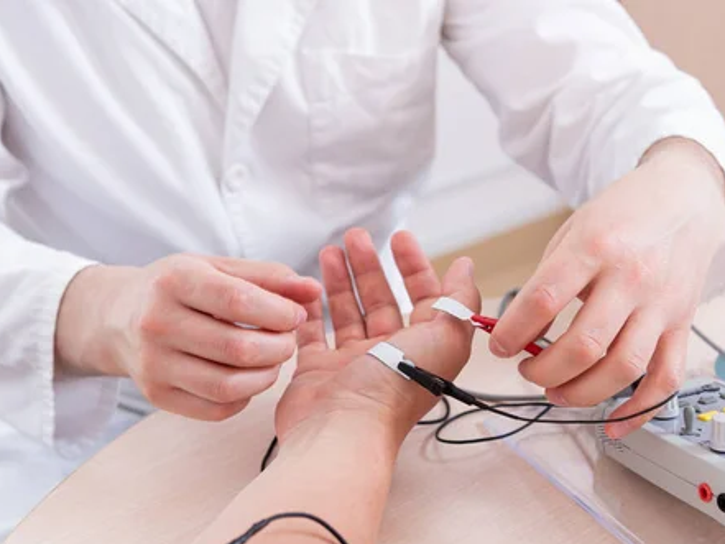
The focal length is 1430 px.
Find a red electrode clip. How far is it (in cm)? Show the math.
Pixel: (484, 322)
Edges: (434, 301), (543, 349)
Apparent size = √((543 - 434)² + (349 - 301)²) = 119 px
Actual size ≈ 6.9 cm
Depth = focal length × actual size / apparent size = 1430 × 6.9 / 119 = 82.9 cm
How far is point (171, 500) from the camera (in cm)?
79.1
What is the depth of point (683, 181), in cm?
83.7
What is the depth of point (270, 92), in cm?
95.1
